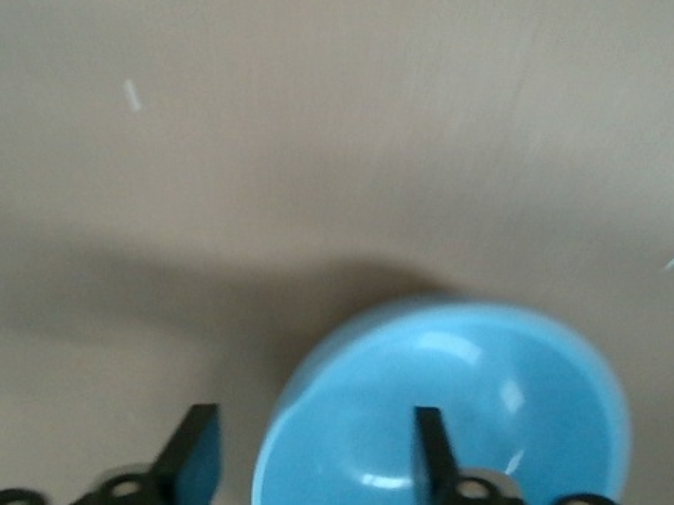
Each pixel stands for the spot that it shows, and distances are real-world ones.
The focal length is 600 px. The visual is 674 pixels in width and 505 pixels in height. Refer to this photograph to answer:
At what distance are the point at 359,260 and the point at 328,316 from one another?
25mm

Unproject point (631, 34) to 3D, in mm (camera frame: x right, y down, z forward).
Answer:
(106, -78, 206)

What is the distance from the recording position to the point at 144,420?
0.23 meters

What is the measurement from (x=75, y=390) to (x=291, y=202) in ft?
0.35

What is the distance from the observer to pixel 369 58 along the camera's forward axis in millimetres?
202

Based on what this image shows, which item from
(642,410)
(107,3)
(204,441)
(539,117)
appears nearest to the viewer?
(204,441)

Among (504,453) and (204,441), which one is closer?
(204,441)

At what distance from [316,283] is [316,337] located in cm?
2.2

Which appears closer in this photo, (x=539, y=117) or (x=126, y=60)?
(x=126, y=60)

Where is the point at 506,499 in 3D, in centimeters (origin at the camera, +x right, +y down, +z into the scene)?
(3.2, 4.7, 11.3)

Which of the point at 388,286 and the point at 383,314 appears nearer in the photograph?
the point at 383,314

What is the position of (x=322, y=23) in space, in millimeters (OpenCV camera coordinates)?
(-5, -77, 196)

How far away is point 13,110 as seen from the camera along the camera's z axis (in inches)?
7.55

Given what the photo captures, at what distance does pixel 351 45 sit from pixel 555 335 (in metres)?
0.12

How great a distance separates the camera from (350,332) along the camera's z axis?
20.2 centimetres

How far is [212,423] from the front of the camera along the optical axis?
0.15 metres

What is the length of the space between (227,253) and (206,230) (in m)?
0.01

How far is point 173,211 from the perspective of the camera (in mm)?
209

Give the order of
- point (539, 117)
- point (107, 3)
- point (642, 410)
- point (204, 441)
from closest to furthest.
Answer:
point (204, 441)
point (107, 3)
point (539, 117)
point (642, 410)

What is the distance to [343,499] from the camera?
227 mm

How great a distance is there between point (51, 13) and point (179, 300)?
0.10 m

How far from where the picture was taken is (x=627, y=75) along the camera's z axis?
0.21 metres

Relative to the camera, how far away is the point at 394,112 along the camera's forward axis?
209mm
